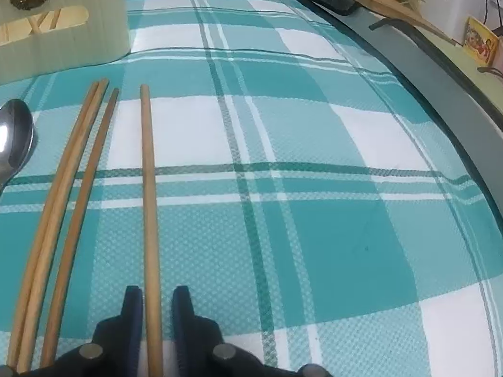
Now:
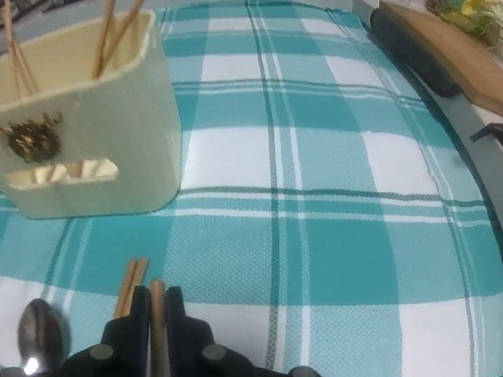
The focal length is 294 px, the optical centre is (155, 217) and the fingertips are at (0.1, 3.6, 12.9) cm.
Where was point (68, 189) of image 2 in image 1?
[44, 38]
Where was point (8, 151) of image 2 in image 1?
[5, 2]
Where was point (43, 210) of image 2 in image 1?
[14, 69]
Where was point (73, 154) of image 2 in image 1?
[57, 1]
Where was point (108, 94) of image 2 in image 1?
out of view
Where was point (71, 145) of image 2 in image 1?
out of view
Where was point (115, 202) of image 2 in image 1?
[80, 52]
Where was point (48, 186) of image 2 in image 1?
[27, 38]
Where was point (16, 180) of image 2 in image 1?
[0, 35]
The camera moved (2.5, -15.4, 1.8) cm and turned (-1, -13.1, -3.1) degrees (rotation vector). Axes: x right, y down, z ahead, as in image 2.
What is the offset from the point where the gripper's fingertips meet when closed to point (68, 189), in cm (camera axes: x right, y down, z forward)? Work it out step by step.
In image 1: (44, 38)
Lens distortion: too large to triangulate
Depth by eye ~ 22.1 cm
Right of the camera ~ -6.8 cm
Down from the camera ~ -2.2 cm
Offset = (right, down, depth) - fingertips = (-6.8, -2.2, 22.1) - (0.1, 3.6, 12.9) = (-6.9, -5.8, 9.2) cm
Between the fingers? no
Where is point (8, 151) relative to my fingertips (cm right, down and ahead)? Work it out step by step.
In image 1: (5, 2)
Lens distortion: too large to triangulate
Depth by eye ~ 18.6 cm
Right of the camera ~ -10.4 cm
Down from the camera ~ -4.6 cm
Offset = (right, down, depth) - fingertips = (-10.4, -4.6, 18.6) - (0.1, 3.6, 12.9) = (-10.5, -8.2, 5.7) cm
Between the fingers? no
